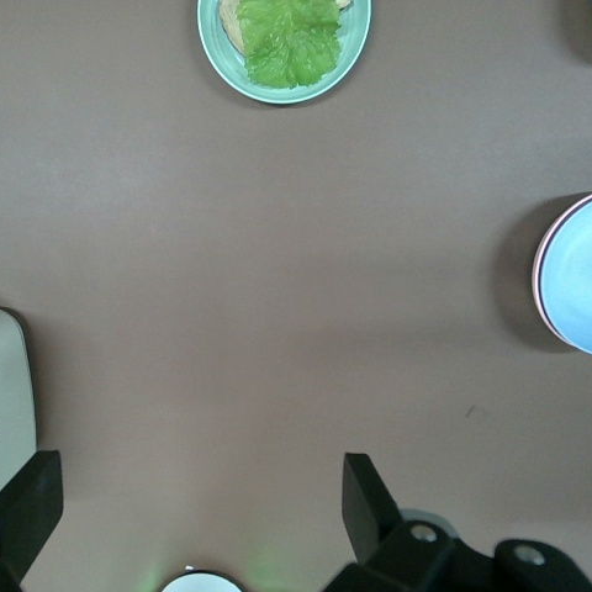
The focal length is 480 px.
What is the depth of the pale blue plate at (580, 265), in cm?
57.9
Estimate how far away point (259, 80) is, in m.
0.560
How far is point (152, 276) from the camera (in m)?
0.625
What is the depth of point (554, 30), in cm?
55.5
